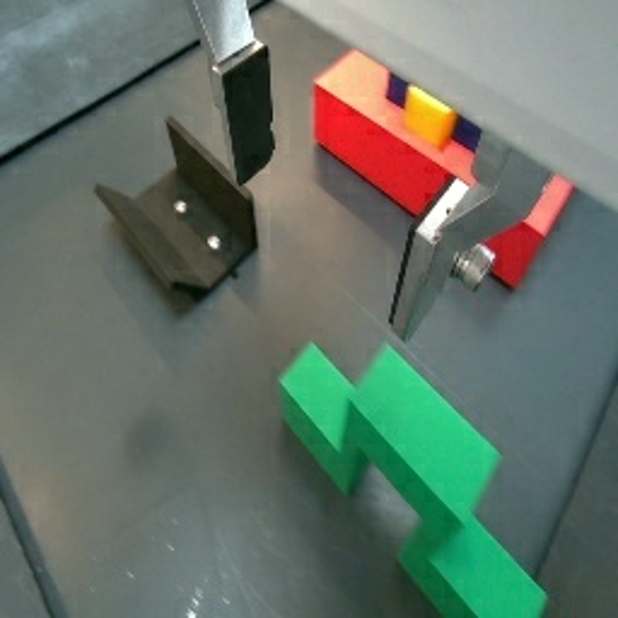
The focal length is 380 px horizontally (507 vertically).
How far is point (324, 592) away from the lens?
0.23 meters

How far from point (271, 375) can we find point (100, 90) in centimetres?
35.9

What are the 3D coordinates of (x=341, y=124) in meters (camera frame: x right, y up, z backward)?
(0.039, 0.137, -0.373)

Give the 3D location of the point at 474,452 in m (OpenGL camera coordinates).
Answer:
(0.074, -0.047, -0.161)

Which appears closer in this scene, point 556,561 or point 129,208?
point 556,561

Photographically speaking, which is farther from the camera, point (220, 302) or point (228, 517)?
point (220, 302)

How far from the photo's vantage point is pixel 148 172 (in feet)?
1.30

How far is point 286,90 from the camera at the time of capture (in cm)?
45.8

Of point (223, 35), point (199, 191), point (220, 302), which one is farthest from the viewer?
point (199, 191)

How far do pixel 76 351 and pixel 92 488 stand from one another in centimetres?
9.1

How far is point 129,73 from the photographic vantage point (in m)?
0.46

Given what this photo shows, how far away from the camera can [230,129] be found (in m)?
0.15

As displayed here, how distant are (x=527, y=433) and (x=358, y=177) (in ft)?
0.76

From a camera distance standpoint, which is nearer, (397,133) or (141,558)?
(141,558)

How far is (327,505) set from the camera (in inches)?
9.79

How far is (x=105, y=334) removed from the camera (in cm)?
30.9

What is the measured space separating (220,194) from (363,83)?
163mm

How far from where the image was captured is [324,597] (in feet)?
0.74

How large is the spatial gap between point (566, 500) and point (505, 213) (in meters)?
0.23

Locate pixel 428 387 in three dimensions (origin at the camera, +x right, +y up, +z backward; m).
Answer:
(0.059, -0.028, -0.175)

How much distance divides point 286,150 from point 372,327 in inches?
7.38

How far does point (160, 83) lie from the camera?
1.544 feet

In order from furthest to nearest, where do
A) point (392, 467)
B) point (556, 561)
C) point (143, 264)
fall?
point (143, 264)
point (556, 561)
point (392, 467)
